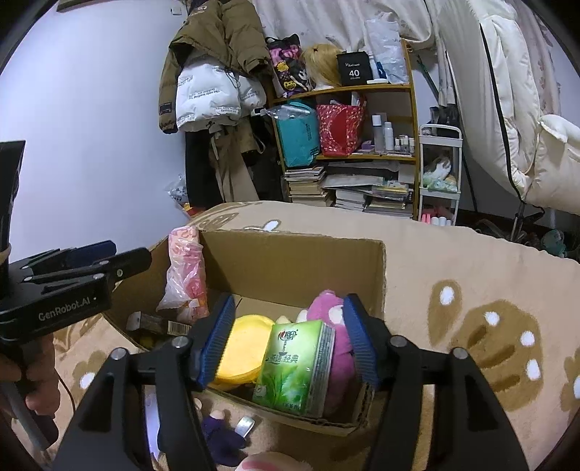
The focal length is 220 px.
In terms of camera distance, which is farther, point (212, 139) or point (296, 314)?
point (212, 139)

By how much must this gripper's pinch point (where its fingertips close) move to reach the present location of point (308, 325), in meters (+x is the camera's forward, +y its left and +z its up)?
(0.030, -0.013, -0.027)

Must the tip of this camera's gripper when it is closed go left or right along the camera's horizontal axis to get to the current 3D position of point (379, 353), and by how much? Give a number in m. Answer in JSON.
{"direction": "right", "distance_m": 0.030}

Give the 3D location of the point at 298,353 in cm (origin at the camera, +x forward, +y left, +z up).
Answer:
(14.5, -0.7, -8.1)

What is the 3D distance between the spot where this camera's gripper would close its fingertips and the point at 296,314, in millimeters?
136

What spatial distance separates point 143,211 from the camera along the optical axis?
107.0 cm

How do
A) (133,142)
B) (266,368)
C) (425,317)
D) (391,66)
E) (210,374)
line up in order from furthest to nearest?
(133,142) → (391,66) → (425,317) → (266,368) → (210,374)

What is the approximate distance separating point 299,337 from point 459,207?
1.320m

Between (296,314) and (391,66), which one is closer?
(296,314)

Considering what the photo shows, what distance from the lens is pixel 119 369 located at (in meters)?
0.050

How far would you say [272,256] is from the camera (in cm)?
22.4

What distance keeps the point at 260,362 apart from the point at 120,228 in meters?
1.221

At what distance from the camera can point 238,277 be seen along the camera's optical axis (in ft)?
0.874

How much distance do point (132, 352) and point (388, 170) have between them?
3.735ft

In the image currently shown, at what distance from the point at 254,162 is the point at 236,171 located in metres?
0.116

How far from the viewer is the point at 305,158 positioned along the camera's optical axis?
1029mm

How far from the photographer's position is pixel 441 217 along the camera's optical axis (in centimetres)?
89.8

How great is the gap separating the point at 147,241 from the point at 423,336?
53.05 inches

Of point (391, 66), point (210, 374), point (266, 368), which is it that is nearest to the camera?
point (210, 374)

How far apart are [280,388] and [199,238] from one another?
7.32 inches

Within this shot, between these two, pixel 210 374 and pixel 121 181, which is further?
pixel 121 181

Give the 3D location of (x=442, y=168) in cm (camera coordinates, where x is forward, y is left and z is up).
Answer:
(78.5, -67.9, 31.8)

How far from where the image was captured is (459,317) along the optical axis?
0.187 metres

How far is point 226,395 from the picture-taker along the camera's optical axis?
0.095 meters

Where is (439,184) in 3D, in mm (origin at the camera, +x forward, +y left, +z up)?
(778, -639, 239)

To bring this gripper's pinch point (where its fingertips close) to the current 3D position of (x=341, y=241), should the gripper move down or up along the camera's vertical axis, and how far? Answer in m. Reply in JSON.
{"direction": "up", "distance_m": 0.036}

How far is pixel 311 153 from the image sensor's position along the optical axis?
40.04 inches
